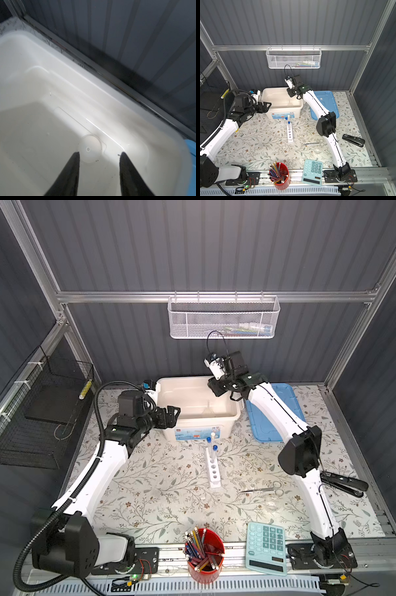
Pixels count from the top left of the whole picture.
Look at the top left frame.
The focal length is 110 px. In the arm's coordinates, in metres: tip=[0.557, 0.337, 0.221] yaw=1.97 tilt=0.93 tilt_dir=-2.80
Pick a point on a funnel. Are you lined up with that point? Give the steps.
Funnel: at (89, 148)
Where the gripper would land if it went straight down: (92, 155)
Gap right in the image ≈ -0.006 m
Gap up in the image ≈ 0.013 m
Image right, in the arm's axes = (cos(yaw), sin(yaw)) = (cos(1.97), sin(1.97)) = (-0.389, 0.921)
Image up, in the arm's axes = (-sin(yaw), cos(yaw)) = (-0.921, -0.389)
Move = gap right * image right + gap up * image up = -0.006 * (-0.389, 0.921) + 0.013 * (-0.921, -0.389) = (-0.010, -0.011) m
Goal = tip + move = (0.557, 0.337) + (-0.010, -0.011) = (0.547, 0.326) m
Length of the move = sqrt((-0.010)^2 + (-0.011)^2) = 0.015 m
Lined up (within 0.02 m)? 0.015 < 0.02, so yes
